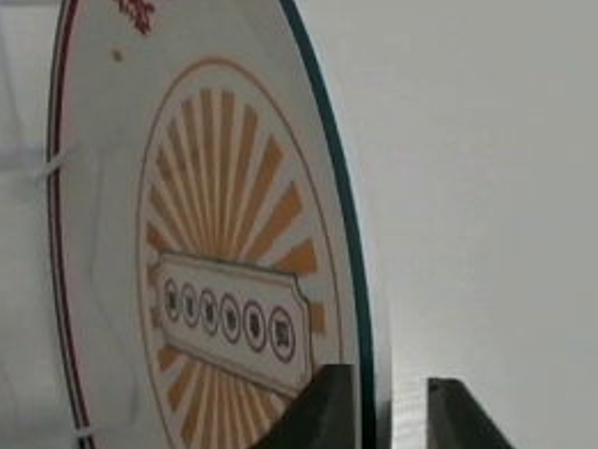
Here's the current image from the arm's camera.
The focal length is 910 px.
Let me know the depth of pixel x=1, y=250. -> 33.0 centimeters.
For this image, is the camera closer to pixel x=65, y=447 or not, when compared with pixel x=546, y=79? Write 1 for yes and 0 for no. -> 1
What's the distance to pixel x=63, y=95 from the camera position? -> 25.5 centimeters.
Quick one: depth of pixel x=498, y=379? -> 37.6 centimeters.
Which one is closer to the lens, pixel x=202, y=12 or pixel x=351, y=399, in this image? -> Pixel x=351, y=399.
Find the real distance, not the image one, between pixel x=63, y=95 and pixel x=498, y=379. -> 21.6 centimeters.
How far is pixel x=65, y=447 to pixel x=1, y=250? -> 7.3 centimeters.
